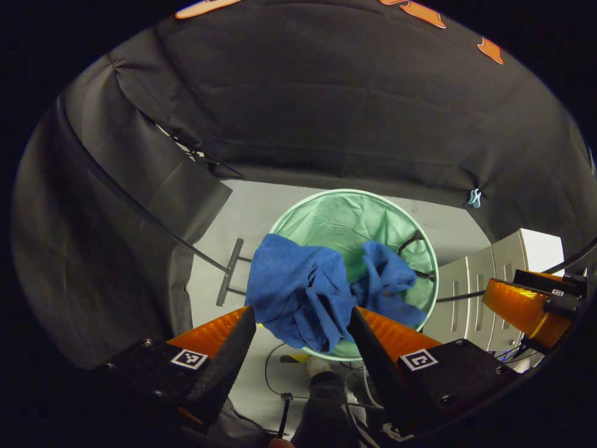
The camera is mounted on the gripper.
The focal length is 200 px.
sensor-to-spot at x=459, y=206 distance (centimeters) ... 59.9
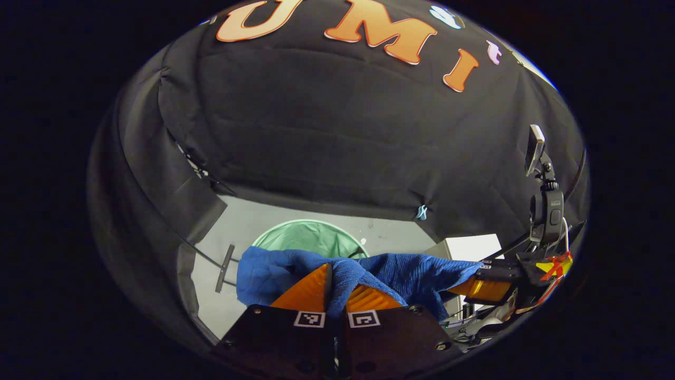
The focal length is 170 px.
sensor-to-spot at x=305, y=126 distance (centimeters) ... 44.0
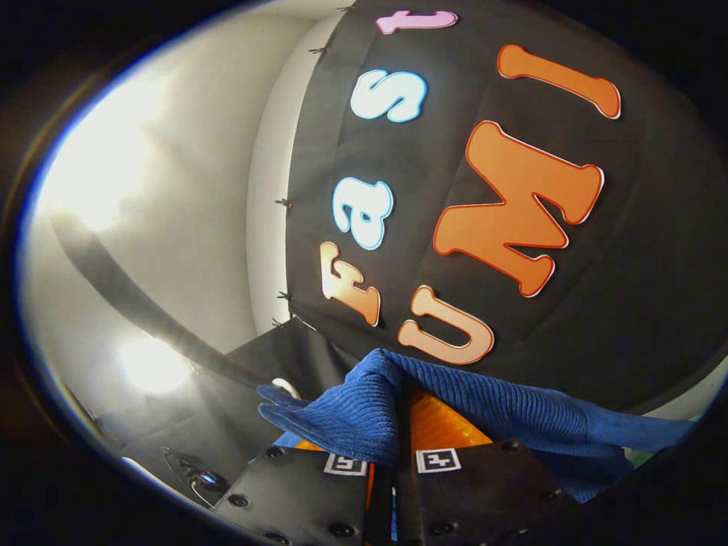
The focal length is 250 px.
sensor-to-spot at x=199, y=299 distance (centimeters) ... 123.6
